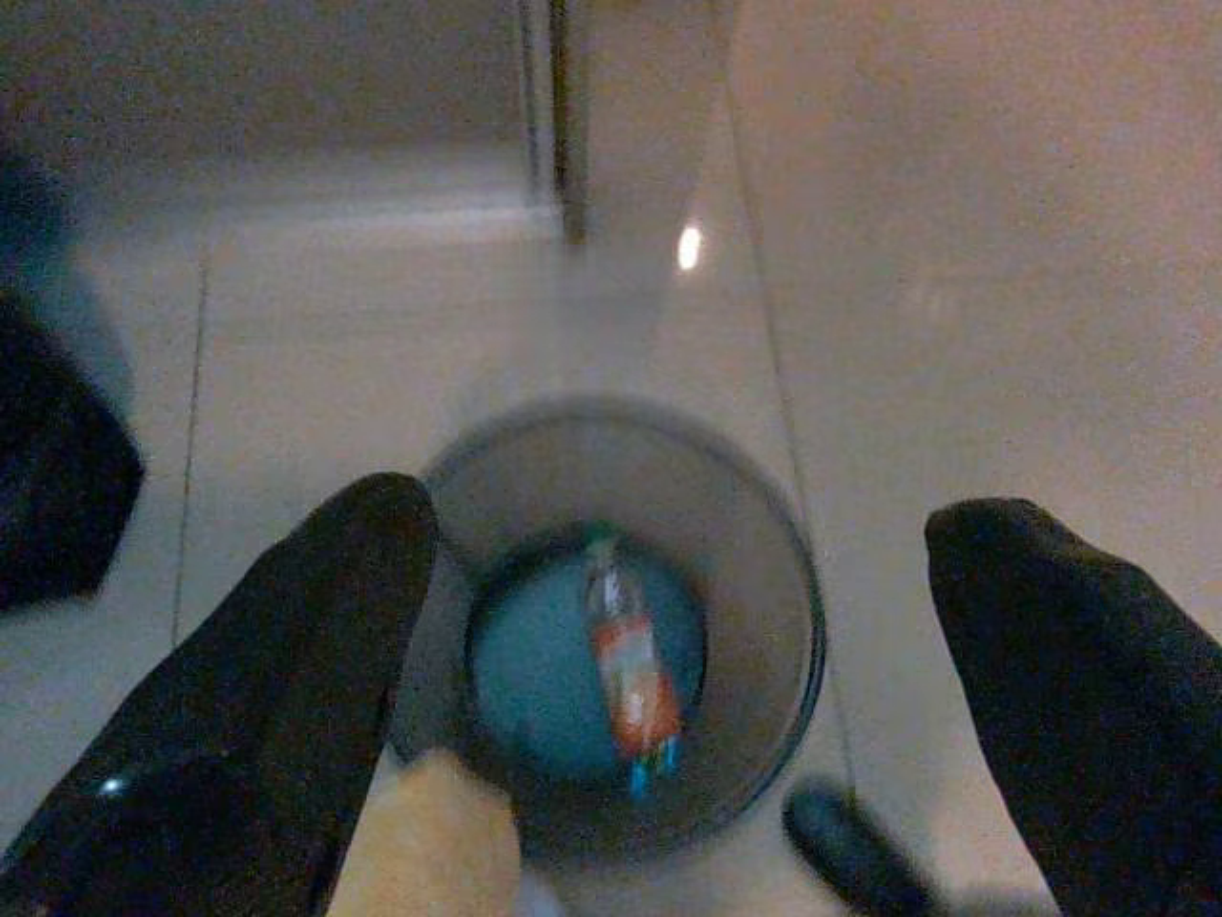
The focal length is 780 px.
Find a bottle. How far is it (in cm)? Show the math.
Position in the image: (638, 688)
Edges: (597, 669), (657, 655)
Size in pixels = sqrt((657 - 597)^2 + (669 - 655)^2) = 62 px
Real size: about 4.7 cm
Depth = focal length * real size / size in pixels = 780 * 4.7 / 62 = 59.1 cm
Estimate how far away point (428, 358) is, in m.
0.747
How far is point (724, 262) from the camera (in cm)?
78.4
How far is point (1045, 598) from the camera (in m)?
0.076
